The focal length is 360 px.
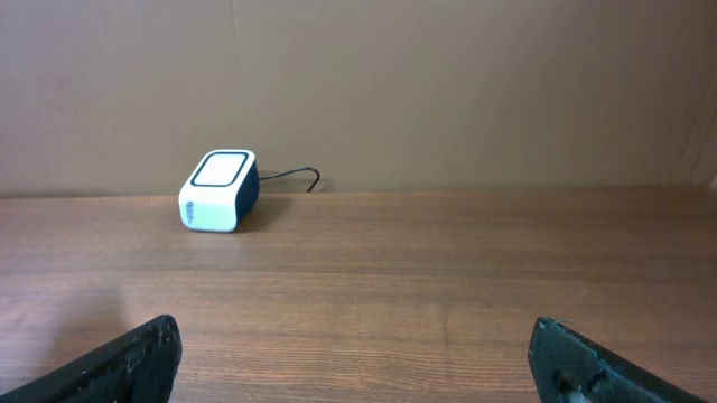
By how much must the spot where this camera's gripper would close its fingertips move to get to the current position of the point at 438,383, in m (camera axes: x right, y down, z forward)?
(0.067, 0.112, 0.194)

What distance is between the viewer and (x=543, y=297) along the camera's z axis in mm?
373

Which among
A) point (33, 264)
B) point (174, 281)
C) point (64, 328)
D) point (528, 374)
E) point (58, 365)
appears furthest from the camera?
point (33, 264)

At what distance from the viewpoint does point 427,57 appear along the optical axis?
54.8cm

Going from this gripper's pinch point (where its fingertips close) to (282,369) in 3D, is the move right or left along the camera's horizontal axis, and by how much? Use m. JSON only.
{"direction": "left", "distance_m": 0.061}

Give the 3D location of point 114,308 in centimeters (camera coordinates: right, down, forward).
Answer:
(-25.9, 11.7, 38.8)

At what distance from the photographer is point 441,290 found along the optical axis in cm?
39.1

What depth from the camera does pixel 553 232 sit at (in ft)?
1.603

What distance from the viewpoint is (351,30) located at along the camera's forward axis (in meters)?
0.539

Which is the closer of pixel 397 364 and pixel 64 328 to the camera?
pixel 397 364

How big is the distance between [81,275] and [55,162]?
349 millimetres

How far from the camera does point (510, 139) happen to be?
0.595m

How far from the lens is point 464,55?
544 millimetres

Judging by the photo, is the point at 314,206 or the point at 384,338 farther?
the point at 314,206

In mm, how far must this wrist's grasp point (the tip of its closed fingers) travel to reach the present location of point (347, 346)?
253

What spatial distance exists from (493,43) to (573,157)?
0.771 feet

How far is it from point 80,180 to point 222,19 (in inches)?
16.59

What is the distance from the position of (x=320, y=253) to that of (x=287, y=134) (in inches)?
9.59

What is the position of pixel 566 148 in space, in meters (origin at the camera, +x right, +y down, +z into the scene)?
(0.347, -0.085, 0.594)

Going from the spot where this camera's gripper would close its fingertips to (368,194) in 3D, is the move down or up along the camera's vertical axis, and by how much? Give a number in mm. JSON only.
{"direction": "up", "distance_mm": 45}

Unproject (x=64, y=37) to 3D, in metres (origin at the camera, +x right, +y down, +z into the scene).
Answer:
(-0.461, -0.258, 0.570)

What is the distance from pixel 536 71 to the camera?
0.546 m

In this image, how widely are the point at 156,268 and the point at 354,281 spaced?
0.830 ft

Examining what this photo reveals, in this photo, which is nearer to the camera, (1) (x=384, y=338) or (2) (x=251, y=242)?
(1) (x=384, y=338)

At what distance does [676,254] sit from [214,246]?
579mm

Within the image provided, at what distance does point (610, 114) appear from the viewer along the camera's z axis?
0.566m

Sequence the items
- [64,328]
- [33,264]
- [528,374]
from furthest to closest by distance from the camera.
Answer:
1. [33,264]
2. [64,328]
3. [528,374]
